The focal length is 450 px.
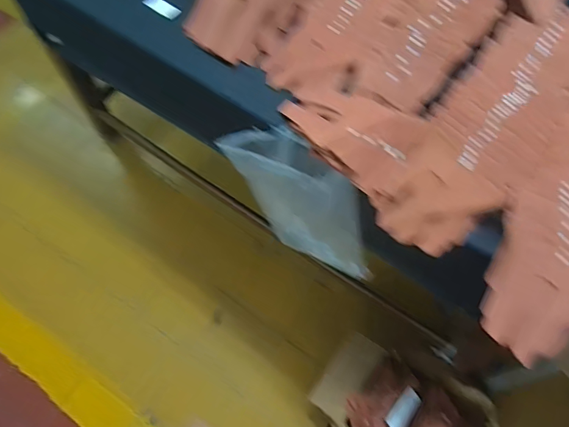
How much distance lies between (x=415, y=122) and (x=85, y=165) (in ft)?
4.330

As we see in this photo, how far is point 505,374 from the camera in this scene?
1.171 meters

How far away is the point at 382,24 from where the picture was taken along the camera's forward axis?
2.744 ft

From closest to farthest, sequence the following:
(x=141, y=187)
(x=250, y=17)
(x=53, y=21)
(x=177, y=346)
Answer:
(x=250, y=17) → (x=53, y=21) → (x=177, y=346) → (x=141, y=187)

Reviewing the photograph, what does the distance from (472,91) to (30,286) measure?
147.0cm

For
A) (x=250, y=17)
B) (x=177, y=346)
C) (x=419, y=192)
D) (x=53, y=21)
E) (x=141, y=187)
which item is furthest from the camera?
(x=141, y=187)

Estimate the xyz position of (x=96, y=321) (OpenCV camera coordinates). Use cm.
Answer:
(-59.1, 34.0, 150.0)

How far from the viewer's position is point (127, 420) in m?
1.385

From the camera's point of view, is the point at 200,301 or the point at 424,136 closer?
the point at 424,136

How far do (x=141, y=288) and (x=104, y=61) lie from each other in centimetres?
73.1

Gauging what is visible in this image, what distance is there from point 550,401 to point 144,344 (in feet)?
3.889

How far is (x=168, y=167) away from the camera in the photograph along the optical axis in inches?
61.99

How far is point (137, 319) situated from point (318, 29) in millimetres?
1083

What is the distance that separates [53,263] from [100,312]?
0.256m

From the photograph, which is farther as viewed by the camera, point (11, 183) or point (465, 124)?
point (11, 183)

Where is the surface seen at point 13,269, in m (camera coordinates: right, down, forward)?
(-0.891, 0.181, 1.573)

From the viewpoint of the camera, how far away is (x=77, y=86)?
4.969ft

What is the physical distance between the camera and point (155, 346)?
4.803 feet

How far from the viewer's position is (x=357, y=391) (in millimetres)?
1174

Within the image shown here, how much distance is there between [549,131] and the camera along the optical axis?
72.0cm

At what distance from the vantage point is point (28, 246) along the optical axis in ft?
5.288

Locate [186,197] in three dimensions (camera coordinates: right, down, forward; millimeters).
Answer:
(-330, -57, 1565)

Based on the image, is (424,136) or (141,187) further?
(141,187)
